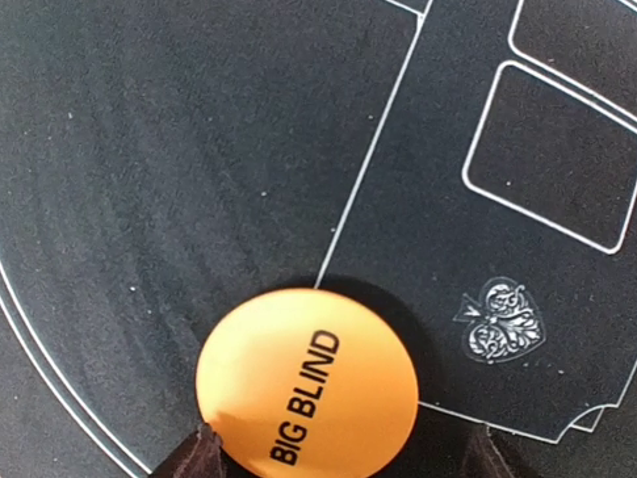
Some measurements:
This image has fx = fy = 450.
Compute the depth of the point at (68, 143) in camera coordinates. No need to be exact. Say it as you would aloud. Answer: ten centimetres
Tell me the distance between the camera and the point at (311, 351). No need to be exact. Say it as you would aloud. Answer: nine centimetres
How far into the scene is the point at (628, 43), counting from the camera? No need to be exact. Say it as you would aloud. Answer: nine centimetres
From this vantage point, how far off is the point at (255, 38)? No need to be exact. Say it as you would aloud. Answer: ten centimetres
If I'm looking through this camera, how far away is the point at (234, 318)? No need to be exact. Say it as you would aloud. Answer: nine centimetres
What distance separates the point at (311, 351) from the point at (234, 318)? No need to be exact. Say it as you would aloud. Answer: two centimetres
